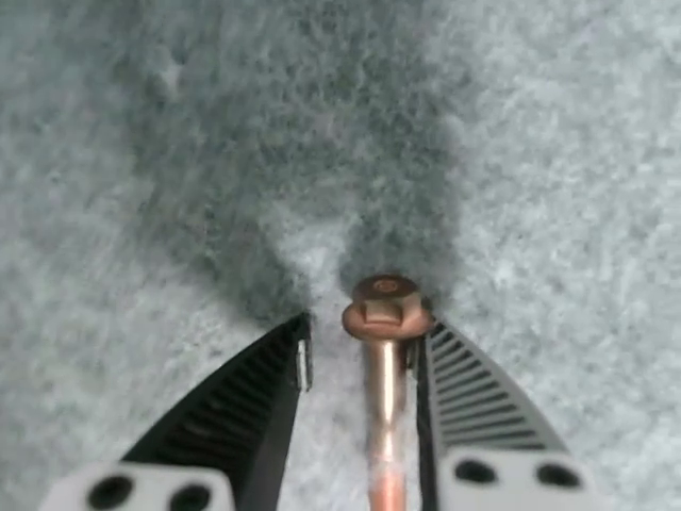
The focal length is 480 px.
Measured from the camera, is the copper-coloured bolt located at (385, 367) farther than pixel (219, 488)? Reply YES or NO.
YES

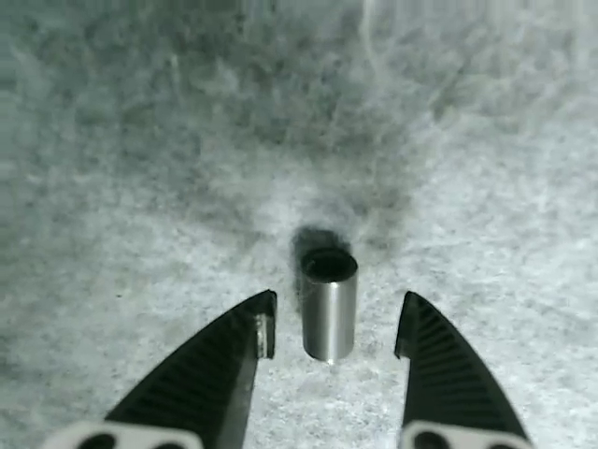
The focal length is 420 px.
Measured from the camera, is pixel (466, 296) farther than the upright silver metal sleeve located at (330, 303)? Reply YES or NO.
YES

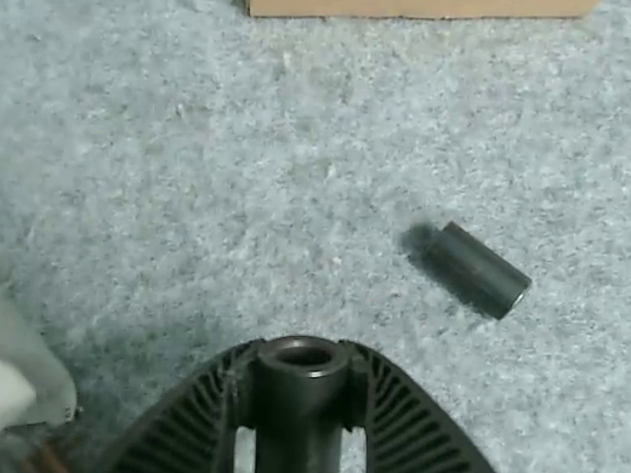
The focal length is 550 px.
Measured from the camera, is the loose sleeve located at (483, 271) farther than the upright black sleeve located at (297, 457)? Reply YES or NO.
YES

